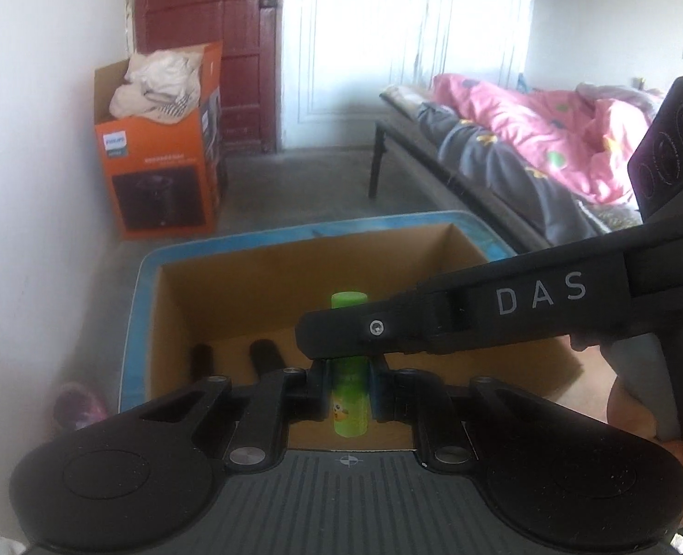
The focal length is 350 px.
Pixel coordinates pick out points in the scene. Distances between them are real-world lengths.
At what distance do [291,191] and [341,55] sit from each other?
33.81 inches

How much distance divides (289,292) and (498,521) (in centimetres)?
31.5

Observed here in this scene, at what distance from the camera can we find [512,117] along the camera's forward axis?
0.767m

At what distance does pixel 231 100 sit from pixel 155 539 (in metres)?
2.000

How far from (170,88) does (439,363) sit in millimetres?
1179

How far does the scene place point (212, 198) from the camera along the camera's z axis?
1.260 m

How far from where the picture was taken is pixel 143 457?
0.173 ft

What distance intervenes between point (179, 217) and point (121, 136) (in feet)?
1.299

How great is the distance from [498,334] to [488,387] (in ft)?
0.075

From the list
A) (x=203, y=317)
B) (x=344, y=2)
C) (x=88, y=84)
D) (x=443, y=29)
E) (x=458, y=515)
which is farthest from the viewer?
(x=443, y=29)

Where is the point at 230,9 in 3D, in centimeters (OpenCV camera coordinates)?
(-58.2, -136.7, 132.3)

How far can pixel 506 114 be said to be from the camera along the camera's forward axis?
0.776 m

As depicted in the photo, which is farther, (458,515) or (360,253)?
(360,253)

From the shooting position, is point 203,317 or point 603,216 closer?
point 203,317

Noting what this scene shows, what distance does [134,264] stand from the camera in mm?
1144

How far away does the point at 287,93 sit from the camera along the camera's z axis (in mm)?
1719

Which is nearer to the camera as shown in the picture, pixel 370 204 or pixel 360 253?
pixel 360 253

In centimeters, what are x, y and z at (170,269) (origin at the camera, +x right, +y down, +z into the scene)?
(-15.5, -0.7, 28.8)

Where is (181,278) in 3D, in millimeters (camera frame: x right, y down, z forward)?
(-147, 1, 297)

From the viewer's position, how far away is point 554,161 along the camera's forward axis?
668mm

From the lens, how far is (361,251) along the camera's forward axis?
34.1cm

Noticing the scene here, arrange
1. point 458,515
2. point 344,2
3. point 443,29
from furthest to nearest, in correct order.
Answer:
point 443,29 → point 344,2 → point 458,515

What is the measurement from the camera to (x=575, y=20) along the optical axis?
153.7cm
